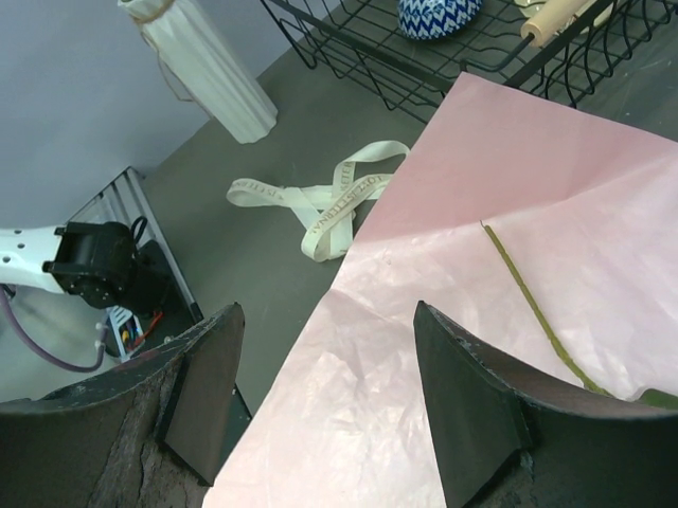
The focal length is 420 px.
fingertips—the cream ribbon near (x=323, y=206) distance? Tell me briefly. 15.2 inches, roughly.
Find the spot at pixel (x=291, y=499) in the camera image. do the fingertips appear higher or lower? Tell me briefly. In the camera image, the fingertips appear higher than the spot at pixel (x=291, y=499).
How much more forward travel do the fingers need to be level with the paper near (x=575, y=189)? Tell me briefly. It's 9.0 inches.
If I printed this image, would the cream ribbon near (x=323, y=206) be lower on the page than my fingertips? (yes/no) No.
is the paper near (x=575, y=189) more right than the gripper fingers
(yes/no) yes
